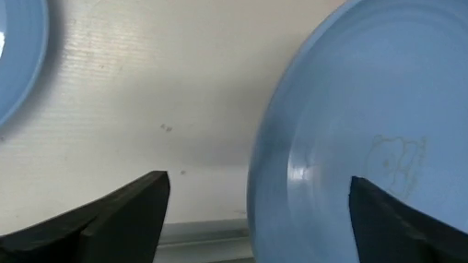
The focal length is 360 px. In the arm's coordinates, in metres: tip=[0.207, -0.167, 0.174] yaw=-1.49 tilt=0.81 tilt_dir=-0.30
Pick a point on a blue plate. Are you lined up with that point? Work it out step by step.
Blue plate: at (396, 92)
Spot straight below the gripper: (251, 178)
Offset right in the image ≈ 0.087 m
Offset up in the image ≈ 0.037 m
Image right, in the arm's axes = (cos(yaw), sin(yaw)) = (cos(-1.49), sin(-1.49)) = (0.081, -0.997)
Image up, in the arm's axes = (-sin(yaw), cos(yaw)) = (0.997, 0.081)
Move = offset right × image right + offset up × image up = 0.087 × (0.081, -0.997) + 0.037 × (0.997, 0.081) = (0.044, -0.084) m
New position = tip + move = (0.207, -0.167) + (0.044, -0.084) = (0.251, -0.251) m
Distance to move = √(0.044² + (-0.084)²) = 0.095 m
Lined up (within 0.02 m)? 0.095 ≥ 0.02, so no
